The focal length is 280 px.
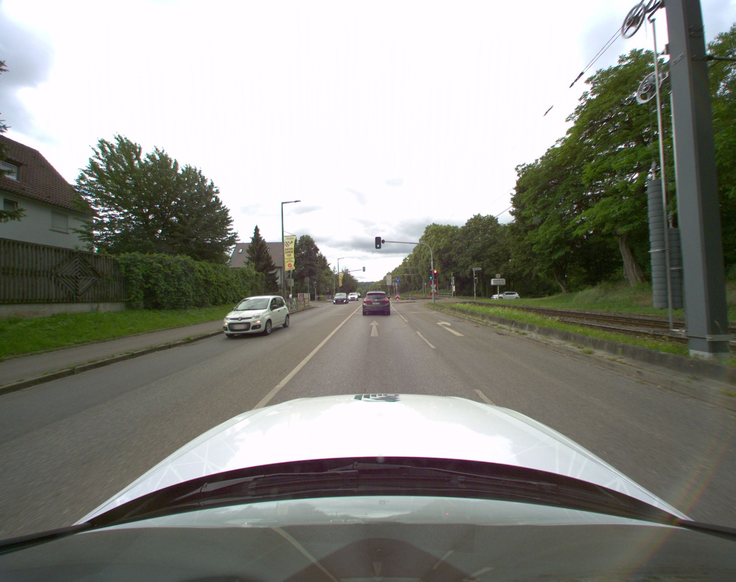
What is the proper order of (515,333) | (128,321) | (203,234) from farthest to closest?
(203,234) → (128,321) → (515,333)

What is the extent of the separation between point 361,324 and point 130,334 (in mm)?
8791

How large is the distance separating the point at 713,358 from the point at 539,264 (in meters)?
26.5

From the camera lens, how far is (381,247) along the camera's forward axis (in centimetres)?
2448

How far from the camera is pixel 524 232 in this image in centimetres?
2868

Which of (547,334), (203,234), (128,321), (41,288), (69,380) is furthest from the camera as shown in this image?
(203,234)

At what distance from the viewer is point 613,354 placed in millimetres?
5568

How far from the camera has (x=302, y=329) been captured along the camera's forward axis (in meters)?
11.8

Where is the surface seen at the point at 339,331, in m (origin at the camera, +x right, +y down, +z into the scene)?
(-1.28, 1.58, 10.53)

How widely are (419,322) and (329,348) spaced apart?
252 inches

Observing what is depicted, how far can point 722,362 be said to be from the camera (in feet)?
13.0

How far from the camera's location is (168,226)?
1901 cm

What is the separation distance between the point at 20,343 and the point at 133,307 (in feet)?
19.2

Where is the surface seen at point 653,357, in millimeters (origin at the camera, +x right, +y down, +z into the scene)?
(4971, 1197, 4881)

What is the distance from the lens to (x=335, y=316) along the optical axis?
17.1m

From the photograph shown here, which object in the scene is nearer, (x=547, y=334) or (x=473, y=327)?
(x=547, y=334)

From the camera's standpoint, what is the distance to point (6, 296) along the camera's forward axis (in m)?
8.73

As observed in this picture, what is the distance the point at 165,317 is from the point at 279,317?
20.6 ft

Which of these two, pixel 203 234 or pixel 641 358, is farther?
pixel 203 234

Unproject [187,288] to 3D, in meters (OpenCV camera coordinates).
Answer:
(-10.57, -0.04, 15.67)

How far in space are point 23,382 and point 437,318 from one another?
534 inches

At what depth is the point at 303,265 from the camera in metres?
49.3

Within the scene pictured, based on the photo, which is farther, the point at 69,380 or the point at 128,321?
the point at 128,321
